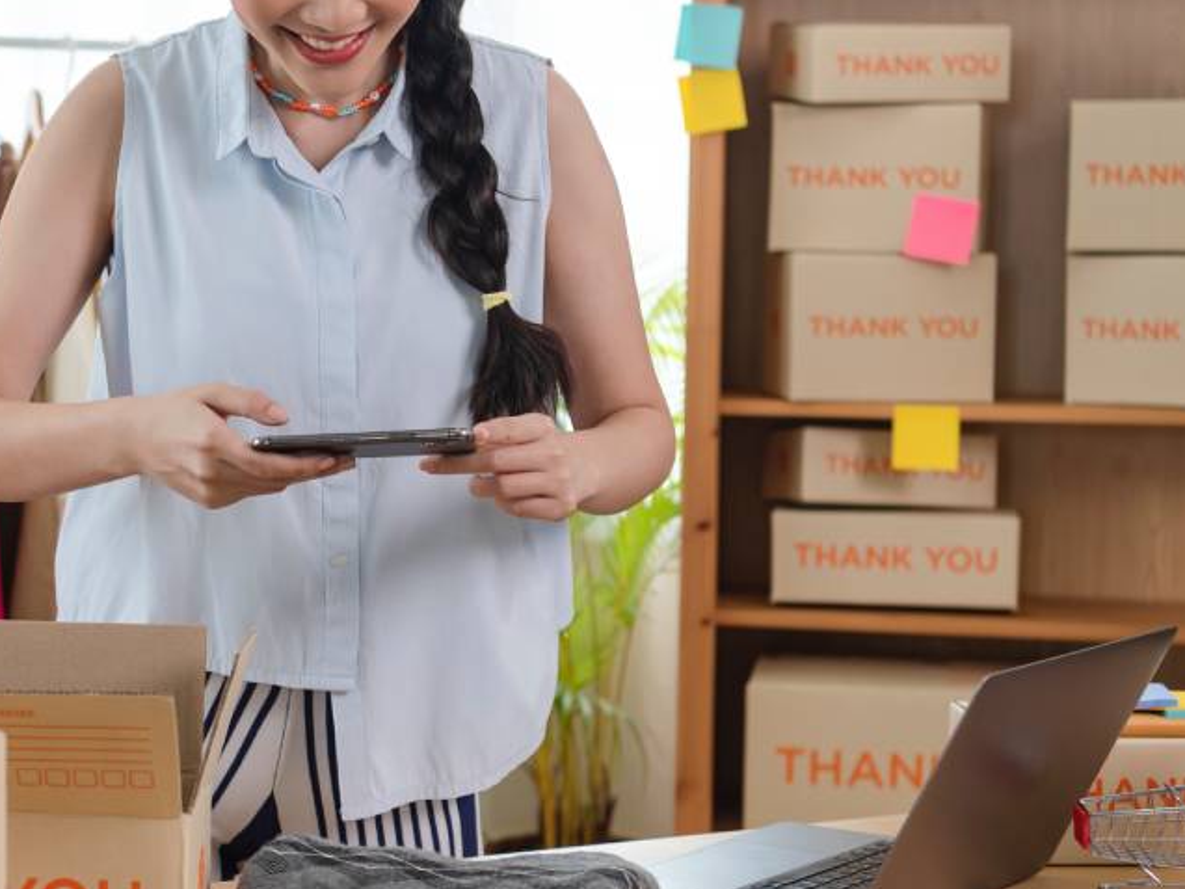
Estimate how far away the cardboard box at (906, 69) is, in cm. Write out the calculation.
Edges: (772, 63), (1012, 63)
True size ≈ 36.7 cm
Size in the image = 1012 - 772 = 240 px
Focal length ≈ 2060 px
Distance from the camera = focal length * true size / size in the image = 2060 * 36.7 / 240 = 315.0 cm
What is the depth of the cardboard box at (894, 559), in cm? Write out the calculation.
Edges: (768, 558), (1021, 561)
True size ≈ 39.3 cm
Size in the image = sqrt((1021 - 768)^2 + (561 - 558)^2) = 253 px
Distance from the camera = focal length * true size / size in the image = 2060 * 39.3 / 253 = 320.0 cm
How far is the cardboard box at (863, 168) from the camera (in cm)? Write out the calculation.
Edges: (768, 177), (985, 177)
True size ≈ 33.3 cm
Size in the image = 985 - 768 = 217 px
Distance from the camera = focal length * true size / size in the image = 2060 * 33.3 / 217 = 316.1 cm
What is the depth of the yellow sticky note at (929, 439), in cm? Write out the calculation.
Edges: (889, 438), (962, 438)
True size ≈ 11.1 cm
Size in the image = 962 - 889 = 73 px
Distance from the camera = focal length * true size / size in the image = 2060 * 11.1 / 73 = 313.2 cm
